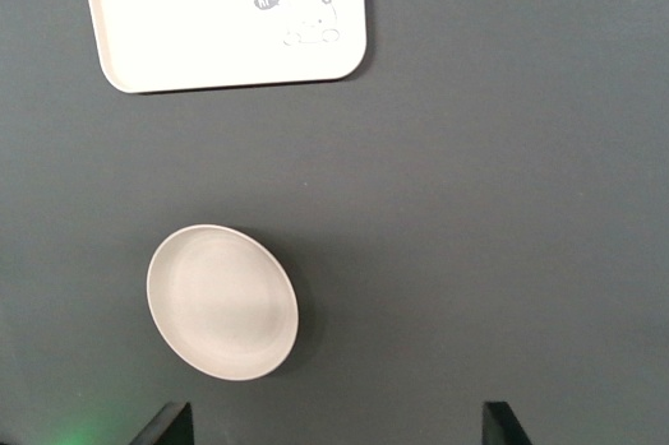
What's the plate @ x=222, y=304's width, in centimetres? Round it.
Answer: 20
